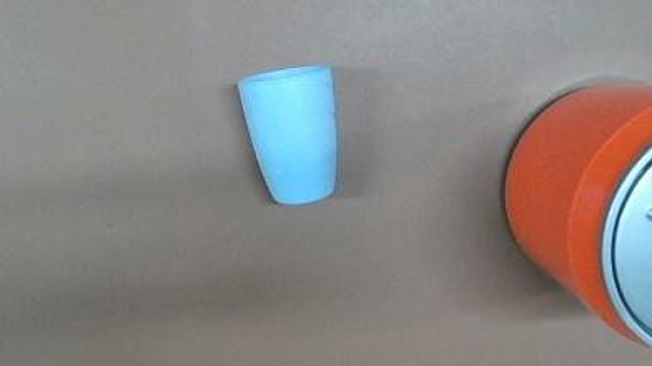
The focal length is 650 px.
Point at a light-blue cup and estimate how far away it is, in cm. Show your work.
Position in the image: (290, 108)
Endpoints: (283, 71), (307, 202)
Size in the image = √((307 − 283)² + (202 − 71)²) = 133 px
Real size ≈ 10.9 cm
Depth = focal length × real size ÷ size in the image = 650 × 10.9 ÷ 133 = 53.3 cm
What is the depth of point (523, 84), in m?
0.56
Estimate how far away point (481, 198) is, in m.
0.59
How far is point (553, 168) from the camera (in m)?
0.47
